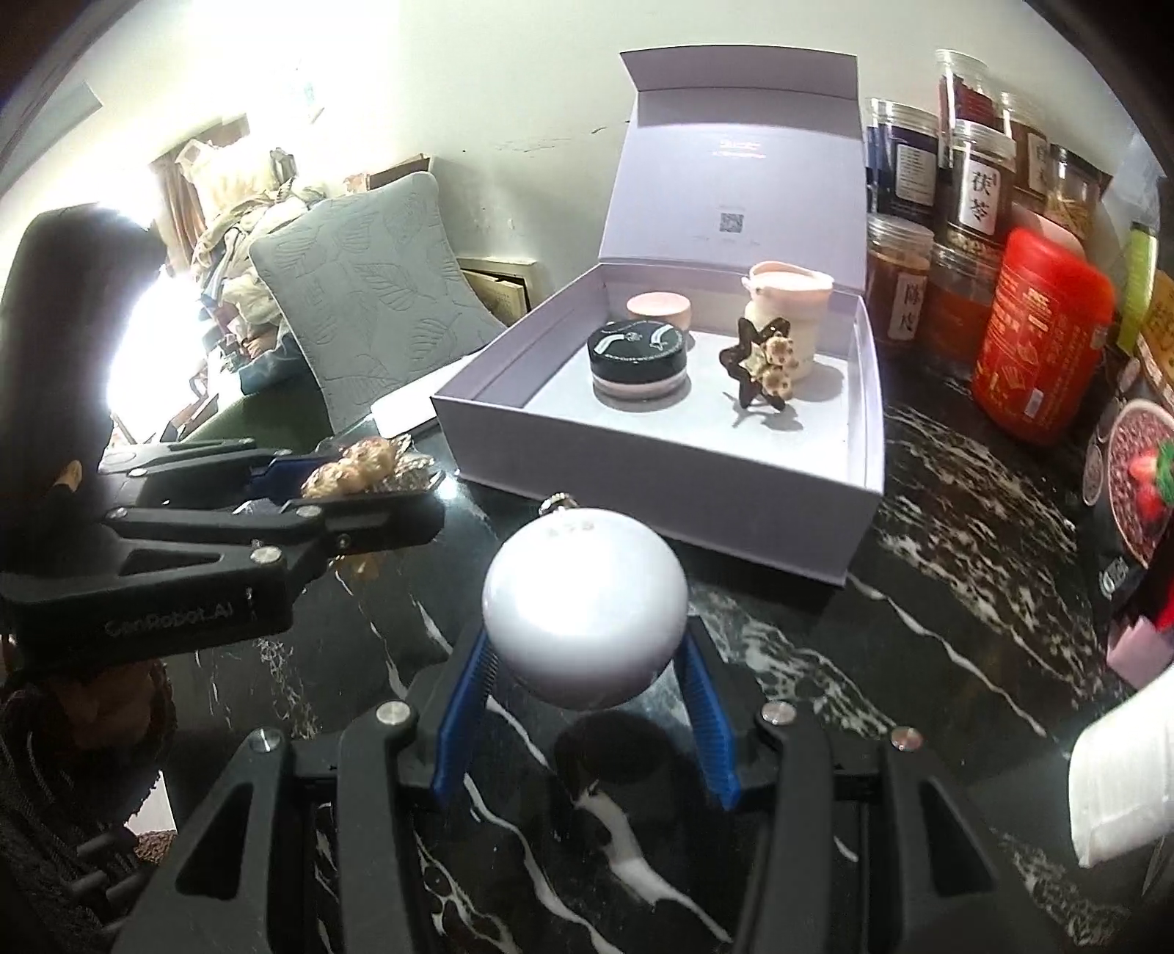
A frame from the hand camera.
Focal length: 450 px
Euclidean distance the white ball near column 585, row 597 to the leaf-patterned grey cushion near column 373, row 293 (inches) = 35.7
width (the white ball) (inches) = 1.9
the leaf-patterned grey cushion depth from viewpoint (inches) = 30.0
